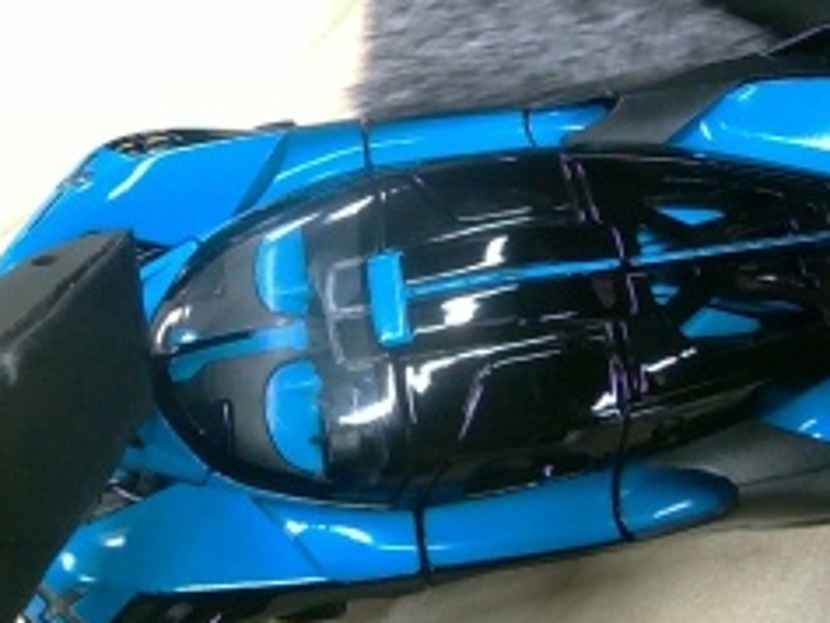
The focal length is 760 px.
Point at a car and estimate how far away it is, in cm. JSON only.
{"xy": [499, 309], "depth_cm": 9.1}
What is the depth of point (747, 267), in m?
0.10
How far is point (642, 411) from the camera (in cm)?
9.1
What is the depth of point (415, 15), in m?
0.12
